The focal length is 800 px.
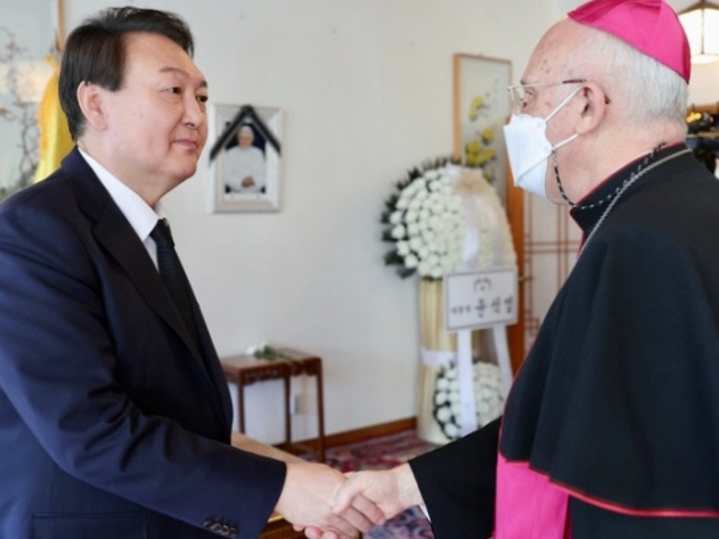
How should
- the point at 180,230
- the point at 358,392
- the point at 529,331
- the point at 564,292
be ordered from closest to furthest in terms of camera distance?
the point at 564,292 → the point at 180,230 → the point at 358,392 → the point at 529,331

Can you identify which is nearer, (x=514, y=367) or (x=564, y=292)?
(x=564, y=292)

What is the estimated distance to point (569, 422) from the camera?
109 centimetres

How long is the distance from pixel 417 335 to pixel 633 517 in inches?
167

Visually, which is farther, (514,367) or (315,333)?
(514,367)

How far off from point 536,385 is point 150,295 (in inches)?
25.4

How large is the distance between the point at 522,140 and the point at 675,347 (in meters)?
0.51

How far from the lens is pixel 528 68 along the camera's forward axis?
1.38 m

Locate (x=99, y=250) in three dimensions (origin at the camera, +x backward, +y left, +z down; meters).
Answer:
(-1.32, 0.43, -0.03)

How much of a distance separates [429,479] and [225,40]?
3.32 m

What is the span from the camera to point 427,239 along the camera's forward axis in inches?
189

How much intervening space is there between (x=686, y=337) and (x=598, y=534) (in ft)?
0.98

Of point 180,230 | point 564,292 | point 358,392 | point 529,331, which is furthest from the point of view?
point 529,331

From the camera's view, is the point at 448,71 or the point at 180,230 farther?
the point at 448,71

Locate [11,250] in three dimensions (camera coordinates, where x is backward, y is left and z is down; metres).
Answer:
(-1.25, 0.54, -0.03)

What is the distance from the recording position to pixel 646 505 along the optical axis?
3.42ft

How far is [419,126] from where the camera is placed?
522cm

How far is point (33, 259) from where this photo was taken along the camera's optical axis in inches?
49.4

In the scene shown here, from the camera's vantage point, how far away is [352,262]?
4.97 meters

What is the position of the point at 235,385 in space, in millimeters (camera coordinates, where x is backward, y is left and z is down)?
(-4347, 669, 629)

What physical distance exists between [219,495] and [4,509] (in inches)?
13.5

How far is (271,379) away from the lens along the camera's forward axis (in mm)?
4228

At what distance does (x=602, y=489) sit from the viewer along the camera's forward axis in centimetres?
104
